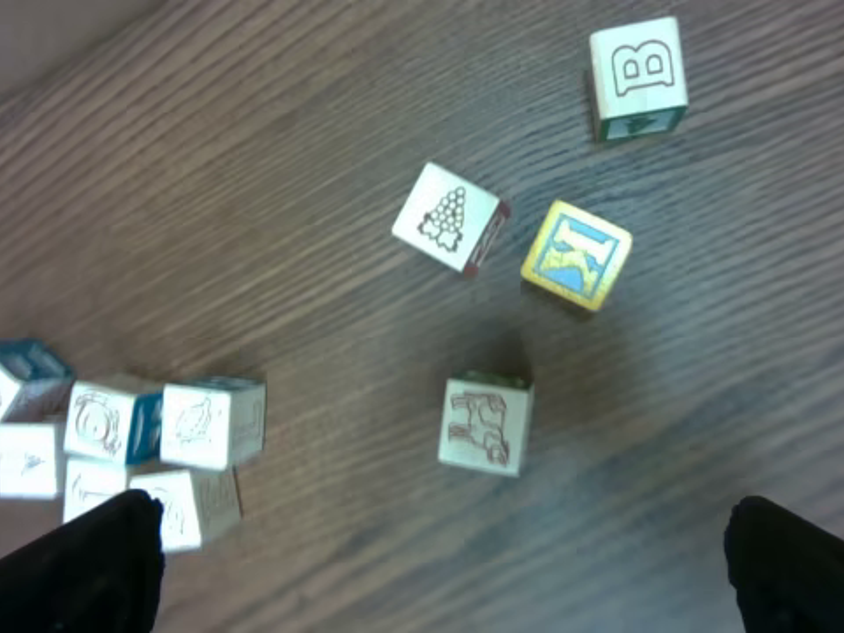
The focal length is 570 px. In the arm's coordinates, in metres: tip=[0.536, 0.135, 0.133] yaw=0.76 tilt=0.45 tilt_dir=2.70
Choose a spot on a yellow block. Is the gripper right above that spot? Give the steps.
Yellow block: at (579, 248)
Spot straight below the gripper: (513, 408)
Error right in the image ≈ 0.023 m
Error up in the image ≈ 0.057 m
Image right, in the arm's axes = (cos(yaw), sin(yaw)) = (cos(0.76), sin(0.76)) = (0.725, 0.689)
Image up, in the arm's axes = (-sin(yaw), cos(yaw)) = (-0.689, 0.725)
Move = error right * image right + error up * image up = 0.023 * (0.725, 0.689) + 0.057 * (-0.689, 0.725) = (-0.023, 0.057) m
New position = tip + move = (0.536, 0.135) + (-0.023, 0.057) = (0.513, 0.192) m
Distance to move = sqrt((-0.023)^2 + 0.057^2) = 0.061 m
Lined up (within 0.02 m)? 0.061 >= 0.02, so no
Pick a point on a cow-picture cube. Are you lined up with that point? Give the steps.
Cow-picture cube: at (13, 378)
Spot straight below the gripper: (513, 408)
Error right in the image ≈ -0.218 m
Error up in the image ≈ 0.004 m
Image right, in the arm's axes = (cos(yaw), sin(yaw)) = (cos(0.76), sin(0.76)) = (0.725, 0.689)
Image up, in the arm's axes = (-sin(yaw), cos(yaw)) = (-0.689, 0.725)
Move = error right * image right + error up * image up = -0.218 * (0.725, 0.689) + 0.004 * (-0.689, 0.725) = (-0.161, -0.147) m
New position = tip + move = (0.536, 0.135) + (-0.161, -0.147) = (0.375, -0.012) m
Distance to move = sqrt((-0.161)^2 + (-0.147)^2) = 0.218 m
Lined up (within 0.02 m)? 0.218 >= 0.02, so no
